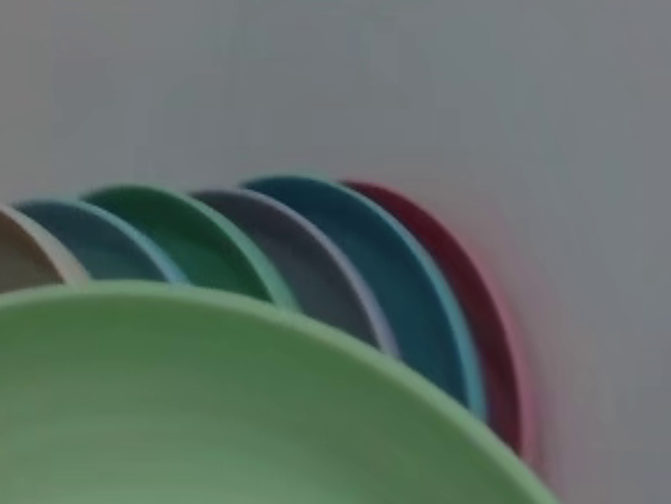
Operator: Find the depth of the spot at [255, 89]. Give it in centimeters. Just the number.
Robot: 58.4
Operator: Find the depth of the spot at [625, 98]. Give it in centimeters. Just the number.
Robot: 44.9
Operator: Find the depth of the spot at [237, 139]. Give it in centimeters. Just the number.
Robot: 59.5
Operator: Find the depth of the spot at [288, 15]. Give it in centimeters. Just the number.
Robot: 56.5
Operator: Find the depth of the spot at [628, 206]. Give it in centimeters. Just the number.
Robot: 45.2
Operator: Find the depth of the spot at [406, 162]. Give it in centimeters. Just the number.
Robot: 52.3
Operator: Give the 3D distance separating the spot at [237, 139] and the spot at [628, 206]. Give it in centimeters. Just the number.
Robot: 20.0
